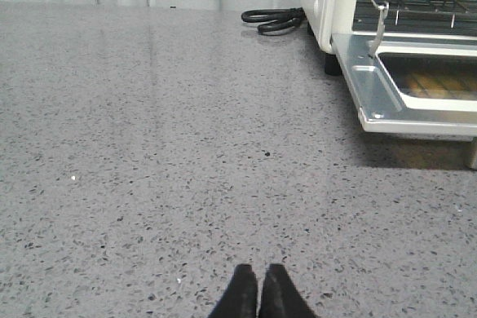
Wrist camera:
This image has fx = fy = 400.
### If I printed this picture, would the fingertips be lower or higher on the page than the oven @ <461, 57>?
lower

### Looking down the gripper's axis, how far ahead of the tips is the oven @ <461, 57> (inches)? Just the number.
9.9

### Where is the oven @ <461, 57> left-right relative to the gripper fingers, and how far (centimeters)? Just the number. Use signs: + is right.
17.0

